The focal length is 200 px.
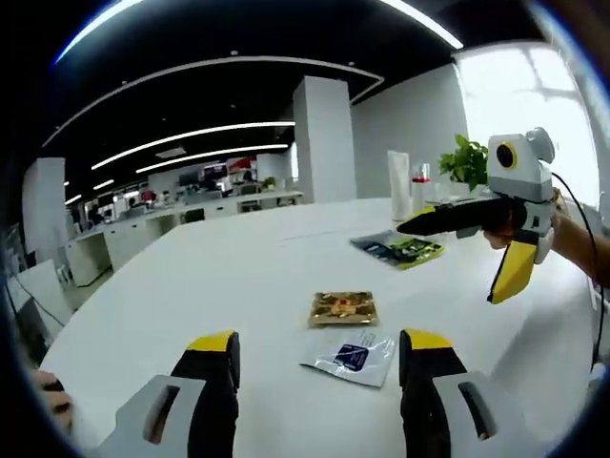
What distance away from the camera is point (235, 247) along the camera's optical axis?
16.49 inches

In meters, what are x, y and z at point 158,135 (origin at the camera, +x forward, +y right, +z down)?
(3.038, -3.487, -2.333)

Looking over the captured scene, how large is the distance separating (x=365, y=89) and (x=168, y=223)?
3.645 metres

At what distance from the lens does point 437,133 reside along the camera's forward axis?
200.8 centimetres

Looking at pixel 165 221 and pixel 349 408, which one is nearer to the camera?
pixel 349 408

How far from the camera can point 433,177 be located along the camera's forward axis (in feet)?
7.476

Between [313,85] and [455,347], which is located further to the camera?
[313,85]

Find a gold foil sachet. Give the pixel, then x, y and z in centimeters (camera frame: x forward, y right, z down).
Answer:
(343, 307), at (19.1, 2.9, 6.6)

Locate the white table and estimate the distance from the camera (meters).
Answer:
(219, 277), 0.281 meters

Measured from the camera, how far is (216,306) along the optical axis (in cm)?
20.5

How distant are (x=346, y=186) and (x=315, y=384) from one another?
3.097 m

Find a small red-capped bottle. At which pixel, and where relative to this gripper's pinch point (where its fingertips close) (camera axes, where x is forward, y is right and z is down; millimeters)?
(419, 191), offset (288, 245, -164)

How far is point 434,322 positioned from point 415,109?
3.091 meters

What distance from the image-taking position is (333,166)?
9.323 feet

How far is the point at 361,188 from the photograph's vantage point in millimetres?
3692

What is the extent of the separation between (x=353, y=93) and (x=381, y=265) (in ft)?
12.208

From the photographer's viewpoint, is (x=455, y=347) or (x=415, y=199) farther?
(x=415, y=199)

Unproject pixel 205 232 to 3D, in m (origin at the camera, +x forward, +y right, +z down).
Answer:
(0.608, -0.367, -0.027)

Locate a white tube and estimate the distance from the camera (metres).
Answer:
(398,186), 0.399 metres

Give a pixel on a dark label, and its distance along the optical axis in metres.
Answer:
(351, 357), 0.132 metres

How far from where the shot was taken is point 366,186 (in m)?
3.543

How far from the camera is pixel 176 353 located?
0.128 metres

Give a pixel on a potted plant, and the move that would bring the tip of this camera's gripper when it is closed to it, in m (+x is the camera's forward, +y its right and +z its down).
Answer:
[465,160], offset (0.550, 0.687, -0.412)
